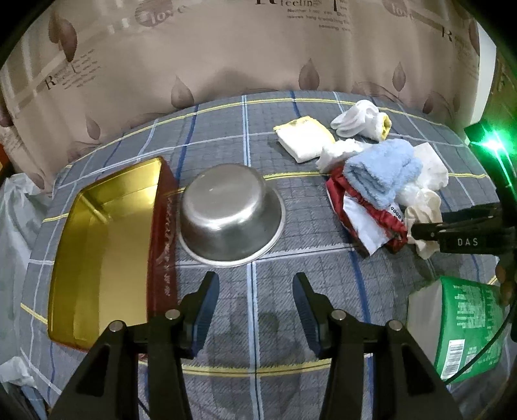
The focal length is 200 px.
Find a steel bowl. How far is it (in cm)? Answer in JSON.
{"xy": [232, 216], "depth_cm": 17.9}
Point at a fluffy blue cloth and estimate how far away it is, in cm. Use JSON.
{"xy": [381, 169], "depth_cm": 16.4}
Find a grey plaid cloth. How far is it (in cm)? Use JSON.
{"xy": [255, 368], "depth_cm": 13.6}
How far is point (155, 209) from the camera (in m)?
0.181
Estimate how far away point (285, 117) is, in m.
0.337
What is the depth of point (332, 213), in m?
0.215
